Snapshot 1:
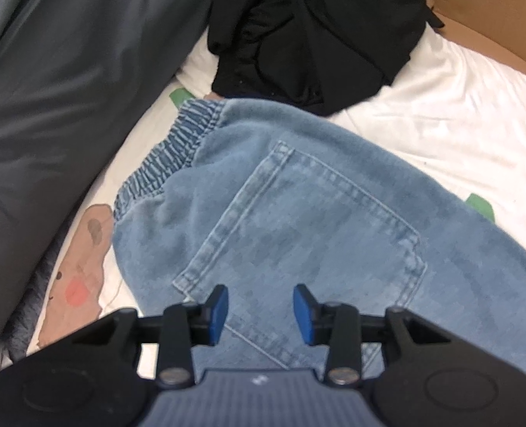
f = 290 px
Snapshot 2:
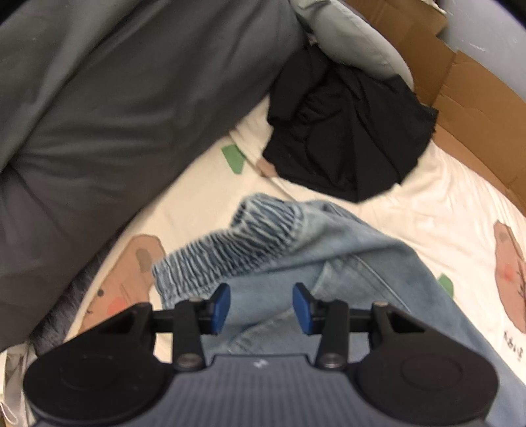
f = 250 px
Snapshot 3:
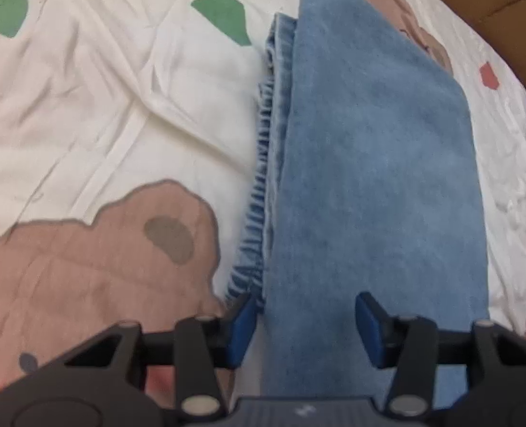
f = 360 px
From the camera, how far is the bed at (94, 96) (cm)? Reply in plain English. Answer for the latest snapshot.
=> 18.2 centimetres, roughly.
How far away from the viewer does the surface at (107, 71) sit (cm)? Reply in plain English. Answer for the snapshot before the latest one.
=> Estimated at 17.8 centimetres.
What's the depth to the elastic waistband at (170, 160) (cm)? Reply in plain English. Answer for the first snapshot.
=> Maybe 25.2 centimetres.
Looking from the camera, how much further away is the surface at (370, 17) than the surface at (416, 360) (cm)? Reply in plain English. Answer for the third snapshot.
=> Something like 14.8 centimetres.
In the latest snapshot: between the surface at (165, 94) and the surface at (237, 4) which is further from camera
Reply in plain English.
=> Looks like the surface at (237, 4).
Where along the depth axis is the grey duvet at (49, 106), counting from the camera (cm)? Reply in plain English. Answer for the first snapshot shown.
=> That's 23.3 centimetres.
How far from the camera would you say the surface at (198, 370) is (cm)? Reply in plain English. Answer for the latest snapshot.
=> Around 7.3 centimetres.
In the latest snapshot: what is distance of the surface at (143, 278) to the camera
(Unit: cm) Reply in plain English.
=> I'd say 18.0 centimetres.
